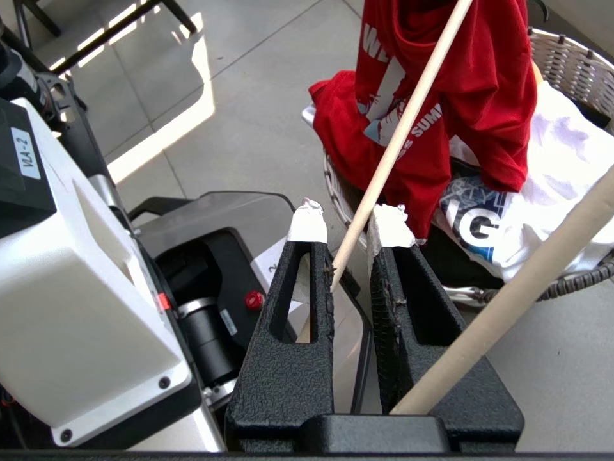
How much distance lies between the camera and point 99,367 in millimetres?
346

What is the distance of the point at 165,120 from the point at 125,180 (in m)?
0.20

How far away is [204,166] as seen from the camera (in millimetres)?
1055

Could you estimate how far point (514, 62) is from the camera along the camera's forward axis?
0.37m

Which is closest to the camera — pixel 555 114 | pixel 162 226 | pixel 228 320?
pixel 555 114

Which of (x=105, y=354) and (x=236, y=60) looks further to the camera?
(x=236, y=60)

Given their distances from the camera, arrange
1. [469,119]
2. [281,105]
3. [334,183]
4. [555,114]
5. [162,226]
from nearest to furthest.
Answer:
[469,119] < [555,114] < [334,183] < [162,226] < [281,105]

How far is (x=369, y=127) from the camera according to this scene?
1.443 ft

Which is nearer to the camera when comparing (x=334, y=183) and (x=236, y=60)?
(x=334, y=183)

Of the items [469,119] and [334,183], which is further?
[334,183]

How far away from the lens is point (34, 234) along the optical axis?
9.05 inches

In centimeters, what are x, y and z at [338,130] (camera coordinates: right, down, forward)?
(4.1, -12.9, 53.6)

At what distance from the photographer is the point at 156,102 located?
3.867 ft

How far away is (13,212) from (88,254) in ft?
0.17

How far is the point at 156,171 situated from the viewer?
1.10 meters

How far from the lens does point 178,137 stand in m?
1.11

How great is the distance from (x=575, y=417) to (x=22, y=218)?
793 millimetres

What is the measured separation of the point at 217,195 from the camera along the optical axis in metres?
0.72

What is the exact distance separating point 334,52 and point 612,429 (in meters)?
0.94

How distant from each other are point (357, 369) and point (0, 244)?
448 mm

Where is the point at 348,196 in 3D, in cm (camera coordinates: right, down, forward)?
(5.8, -4.7, 56.8)

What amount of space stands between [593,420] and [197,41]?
1.27m

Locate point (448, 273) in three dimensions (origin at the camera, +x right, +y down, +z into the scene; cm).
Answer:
(16.3, 4.9, 47.6)
